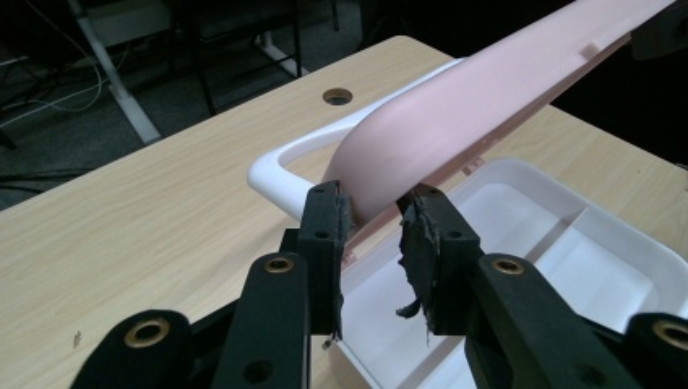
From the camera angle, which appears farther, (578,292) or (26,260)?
(26,260)

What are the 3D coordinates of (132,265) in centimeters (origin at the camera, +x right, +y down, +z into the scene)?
(-22.7, 7.5, 37.5)

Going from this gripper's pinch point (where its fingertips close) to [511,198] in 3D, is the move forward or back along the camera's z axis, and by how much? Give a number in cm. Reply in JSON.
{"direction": "forward", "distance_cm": 19.0}

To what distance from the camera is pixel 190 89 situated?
1.662 meters

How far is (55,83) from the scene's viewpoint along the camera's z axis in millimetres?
1665

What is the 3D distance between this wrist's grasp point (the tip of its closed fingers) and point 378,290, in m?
0.155

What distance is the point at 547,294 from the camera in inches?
2.43

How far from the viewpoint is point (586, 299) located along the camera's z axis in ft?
0.811

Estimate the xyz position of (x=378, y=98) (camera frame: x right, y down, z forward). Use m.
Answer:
(0.057, -0.159, 0.577)

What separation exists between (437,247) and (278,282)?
0.034m

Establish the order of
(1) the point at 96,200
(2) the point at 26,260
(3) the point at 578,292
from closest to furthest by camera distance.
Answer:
(3) the point at 578,292 < (2) the point at 26,260 < (1) the point at 96,200

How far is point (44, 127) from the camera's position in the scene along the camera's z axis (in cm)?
146.8

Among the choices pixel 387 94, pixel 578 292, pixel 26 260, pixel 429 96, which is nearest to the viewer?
pixel 429 96

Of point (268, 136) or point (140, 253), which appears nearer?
point (140, 253)

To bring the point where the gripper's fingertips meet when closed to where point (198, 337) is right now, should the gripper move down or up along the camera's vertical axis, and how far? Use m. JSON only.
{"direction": "down", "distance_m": 0.018}

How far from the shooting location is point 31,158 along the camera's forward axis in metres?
1.355

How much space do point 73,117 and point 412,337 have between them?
5.955 ft

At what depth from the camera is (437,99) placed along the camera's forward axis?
0.091 metres

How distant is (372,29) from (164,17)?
87.8 cm

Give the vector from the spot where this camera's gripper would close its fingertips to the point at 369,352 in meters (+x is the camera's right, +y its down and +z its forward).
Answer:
(0.007, 0.094, 0.112)

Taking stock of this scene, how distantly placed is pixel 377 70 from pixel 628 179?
41.3 centimetres

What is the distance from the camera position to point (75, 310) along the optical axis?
343 mm

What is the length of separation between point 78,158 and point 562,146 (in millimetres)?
1598

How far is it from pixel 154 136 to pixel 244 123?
106.7 centimetres

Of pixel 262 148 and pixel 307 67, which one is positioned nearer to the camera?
pixel 262 148

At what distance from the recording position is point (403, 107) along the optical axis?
0.290 feet

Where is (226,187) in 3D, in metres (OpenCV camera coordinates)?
(-0.150, -0.010, 0.449)
